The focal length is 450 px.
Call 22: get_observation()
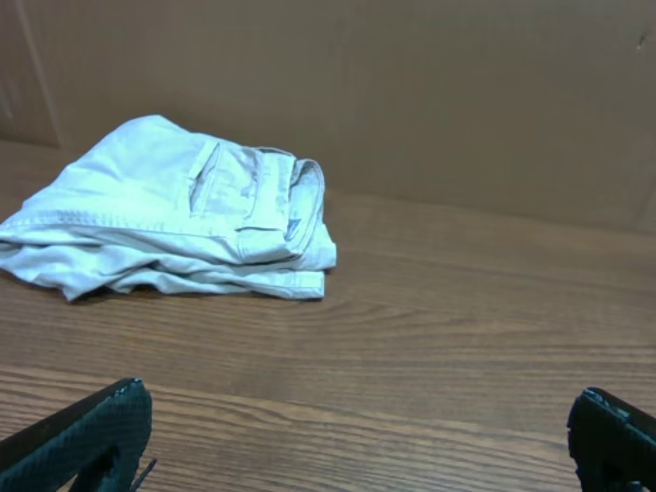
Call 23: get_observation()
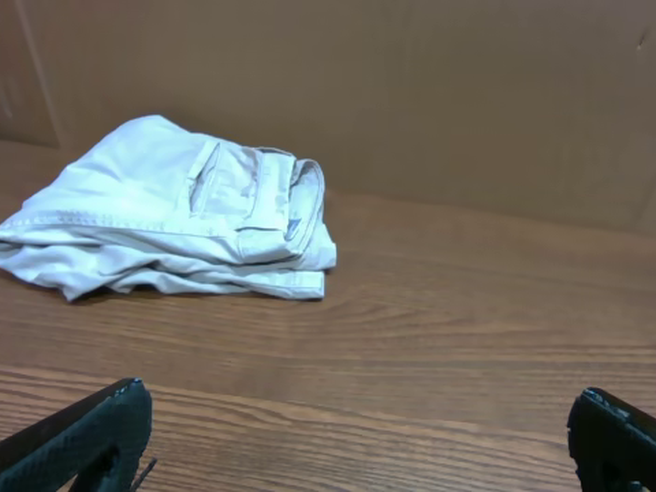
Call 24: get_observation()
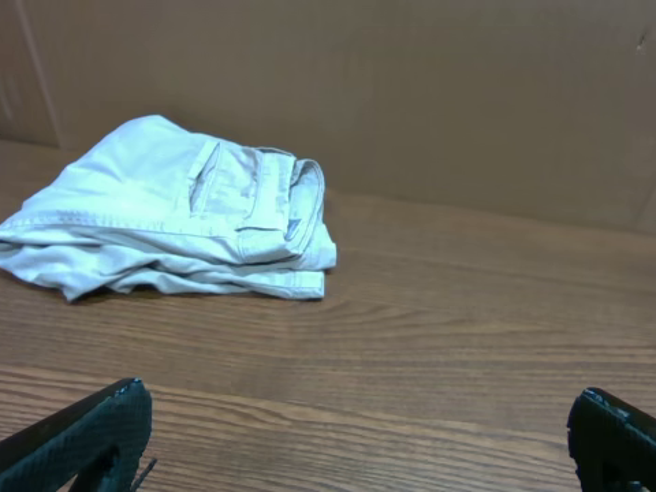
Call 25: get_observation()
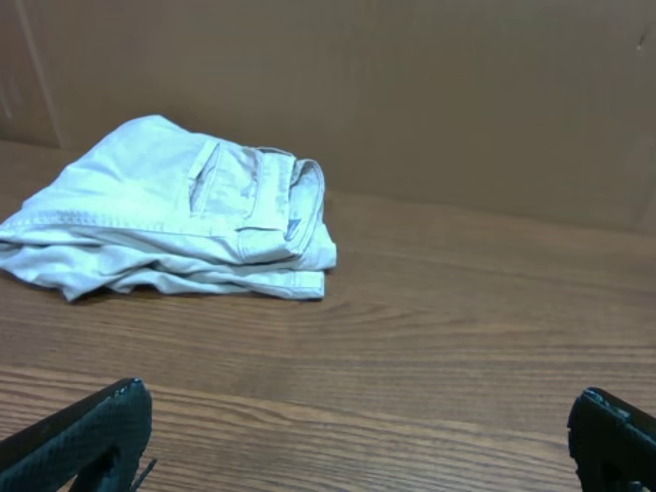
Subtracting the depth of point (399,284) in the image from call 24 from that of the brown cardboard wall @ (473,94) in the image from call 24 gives 3.7 in.
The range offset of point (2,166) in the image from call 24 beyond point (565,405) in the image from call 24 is 10.2 in.
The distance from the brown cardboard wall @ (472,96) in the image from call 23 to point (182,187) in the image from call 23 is 13.9 in.
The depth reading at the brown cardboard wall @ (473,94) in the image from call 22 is 20.7 in.
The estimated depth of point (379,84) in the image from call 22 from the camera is 21.0 in.
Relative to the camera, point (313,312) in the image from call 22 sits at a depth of 15.1 in.
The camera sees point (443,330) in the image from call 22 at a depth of 14.9 in.
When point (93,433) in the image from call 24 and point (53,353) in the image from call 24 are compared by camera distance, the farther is point (53,353) in the image from call 24.
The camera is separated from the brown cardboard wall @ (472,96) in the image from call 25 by 20.7 in.
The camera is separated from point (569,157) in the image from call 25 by 21.7 in.
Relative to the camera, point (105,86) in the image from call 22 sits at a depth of 22.8 in.
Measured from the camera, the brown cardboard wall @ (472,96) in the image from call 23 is 20.7 in away.
